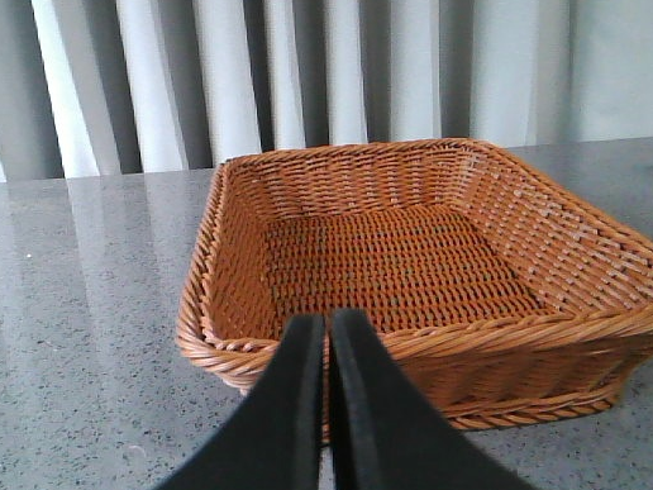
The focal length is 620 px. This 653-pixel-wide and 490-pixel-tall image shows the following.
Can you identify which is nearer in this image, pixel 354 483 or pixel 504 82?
pixel 354 483

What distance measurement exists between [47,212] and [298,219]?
0.905 feet

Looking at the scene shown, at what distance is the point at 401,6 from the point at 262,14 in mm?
167

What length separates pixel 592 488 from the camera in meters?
0.263

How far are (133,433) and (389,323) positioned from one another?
150 mm

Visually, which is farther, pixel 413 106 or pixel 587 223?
pixel 413 106

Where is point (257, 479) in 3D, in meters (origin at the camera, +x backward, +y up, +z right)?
(-0.068, -0.025, -0.007)

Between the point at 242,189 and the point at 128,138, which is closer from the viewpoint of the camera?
the point at 242,189

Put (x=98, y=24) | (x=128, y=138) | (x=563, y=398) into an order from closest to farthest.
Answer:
(x=563, y=398)
(x=98, y=24)
(x=128, y=138)

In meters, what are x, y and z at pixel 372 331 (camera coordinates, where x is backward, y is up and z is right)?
(-0.103, -0.014, 0.008)

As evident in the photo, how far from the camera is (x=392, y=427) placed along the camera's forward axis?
0.076 meters

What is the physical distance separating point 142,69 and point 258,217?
0.305m

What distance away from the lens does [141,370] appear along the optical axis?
36.3 centimetres

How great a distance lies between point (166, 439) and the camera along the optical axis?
30.7cm

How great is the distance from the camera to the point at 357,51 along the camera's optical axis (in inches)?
29.03

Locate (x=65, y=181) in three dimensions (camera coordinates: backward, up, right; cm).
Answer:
(-74.4, 7.6, -31.1)

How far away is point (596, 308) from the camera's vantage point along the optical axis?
339 millimetres

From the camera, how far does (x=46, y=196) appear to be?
692 mm

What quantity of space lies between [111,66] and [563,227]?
57.4 centimetres

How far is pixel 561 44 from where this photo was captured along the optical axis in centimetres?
73.7

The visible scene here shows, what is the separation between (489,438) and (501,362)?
49 mm

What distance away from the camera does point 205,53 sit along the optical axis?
2.397 ft

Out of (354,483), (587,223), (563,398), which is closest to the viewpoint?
(354,483)
